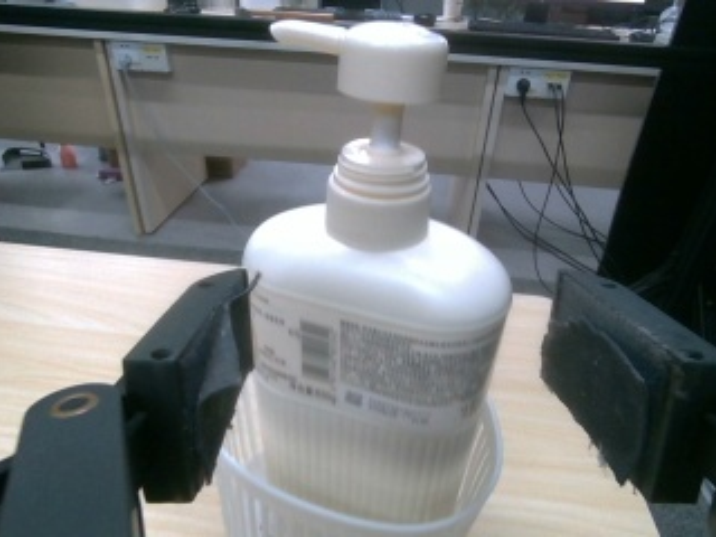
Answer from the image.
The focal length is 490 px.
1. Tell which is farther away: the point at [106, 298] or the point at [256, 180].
the point at [256, 180]
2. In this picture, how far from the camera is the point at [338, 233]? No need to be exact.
about 162 millimeters
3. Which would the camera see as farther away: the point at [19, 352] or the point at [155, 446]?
the point at [19, 352]
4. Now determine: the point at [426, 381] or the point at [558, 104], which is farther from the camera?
the point at [558, 104]
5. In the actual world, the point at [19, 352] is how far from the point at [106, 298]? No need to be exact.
about 82 millimeters
